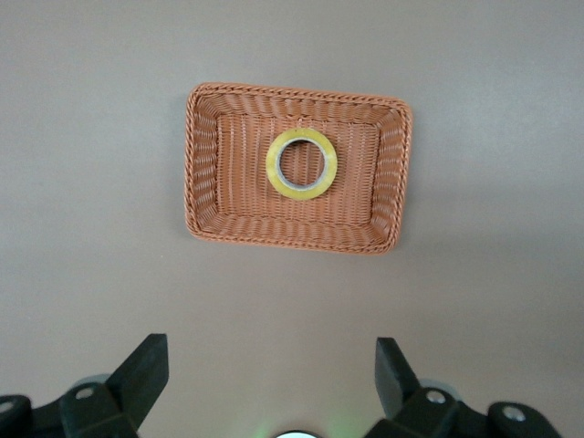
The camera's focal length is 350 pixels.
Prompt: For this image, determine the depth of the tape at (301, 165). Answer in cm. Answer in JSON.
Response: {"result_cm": 60.9}

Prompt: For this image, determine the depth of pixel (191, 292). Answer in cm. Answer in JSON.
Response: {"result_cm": 66.0}

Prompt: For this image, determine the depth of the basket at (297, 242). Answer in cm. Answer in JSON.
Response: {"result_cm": 57.5}

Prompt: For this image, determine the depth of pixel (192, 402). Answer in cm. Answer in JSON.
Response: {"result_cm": 70.3}

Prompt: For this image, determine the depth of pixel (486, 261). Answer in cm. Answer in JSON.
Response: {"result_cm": 63.6}

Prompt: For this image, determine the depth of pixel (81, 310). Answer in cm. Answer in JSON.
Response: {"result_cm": 67.2}

